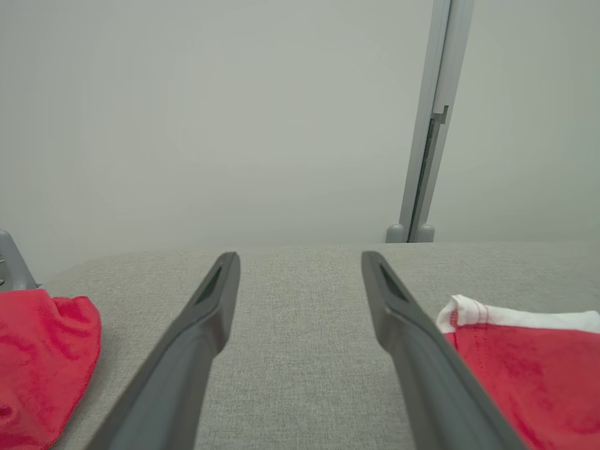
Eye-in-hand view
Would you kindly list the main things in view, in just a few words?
Gripper fingers, red fabric pieces, grey fabric surface, metal upright, pale wall

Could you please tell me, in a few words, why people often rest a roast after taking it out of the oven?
So it keeps its juices

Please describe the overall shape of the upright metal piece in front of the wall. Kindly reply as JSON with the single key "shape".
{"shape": "long, straight and narrow"}

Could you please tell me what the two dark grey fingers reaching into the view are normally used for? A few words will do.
Gripping and picking things up

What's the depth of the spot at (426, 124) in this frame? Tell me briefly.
Roughly 63.4 centimeters from the viewpoint.

